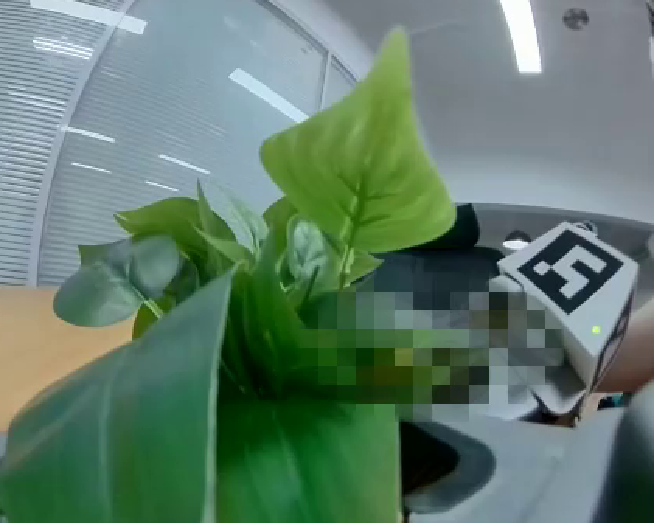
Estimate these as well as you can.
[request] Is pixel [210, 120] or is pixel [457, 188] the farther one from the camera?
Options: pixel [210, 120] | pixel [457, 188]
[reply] pixel [457, 188]
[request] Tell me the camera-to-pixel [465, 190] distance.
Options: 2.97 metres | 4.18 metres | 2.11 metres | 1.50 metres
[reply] 2.97 metres
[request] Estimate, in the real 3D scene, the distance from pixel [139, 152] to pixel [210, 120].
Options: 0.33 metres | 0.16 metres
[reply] 0.33 metres
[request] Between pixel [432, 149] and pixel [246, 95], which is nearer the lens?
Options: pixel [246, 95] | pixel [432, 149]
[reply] pixel [246, 95]
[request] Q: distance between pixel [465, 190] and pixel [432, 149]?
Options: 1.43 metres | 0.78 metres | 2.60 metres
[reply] 0.78 metres
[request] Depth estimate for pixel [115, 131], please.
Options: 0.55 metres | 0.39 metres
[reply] 0.55 metres
